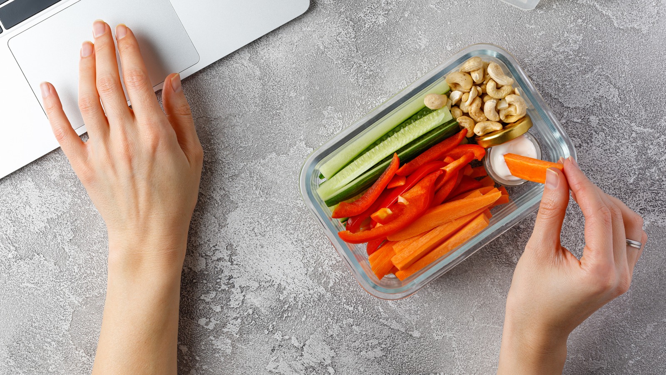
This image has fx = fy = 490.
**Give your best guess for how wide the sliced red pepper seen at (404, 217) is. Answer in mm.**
~23 millimetres.

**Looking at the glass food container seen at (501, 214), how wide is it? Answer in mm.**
~144 millimetres.

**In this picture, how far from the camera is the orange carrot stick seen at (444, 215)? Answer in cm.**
~38.8 centimetres.

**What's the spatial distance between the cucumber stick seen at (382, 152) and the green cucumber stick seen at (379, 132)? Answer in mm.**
~18 millimetres.

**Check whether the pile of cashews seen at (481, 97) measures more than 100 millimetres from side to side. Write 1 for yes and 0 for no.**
0

